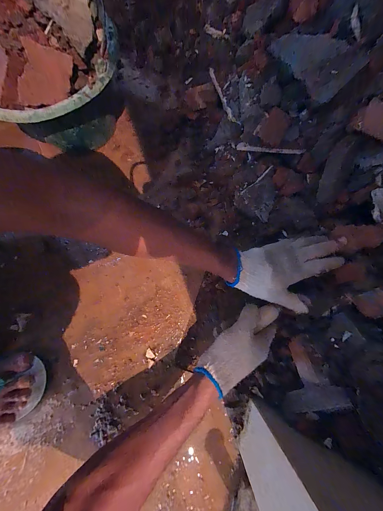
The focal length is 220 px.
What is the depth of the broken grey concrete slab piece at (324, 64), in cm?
31.5
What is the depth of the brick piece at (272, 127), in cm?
36.3
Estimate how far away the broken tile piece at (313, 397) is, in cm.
33.9
